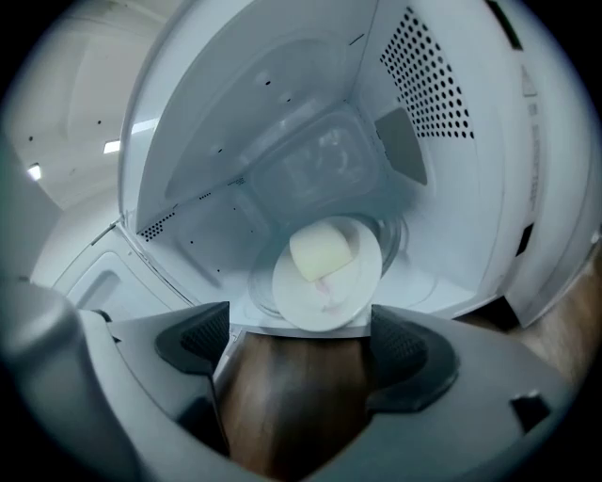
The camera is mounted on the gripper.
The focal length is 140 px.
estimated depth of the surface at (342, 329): 4.4 inches
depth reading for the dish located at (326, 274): 5.7 inches
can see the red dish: no
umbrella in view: no
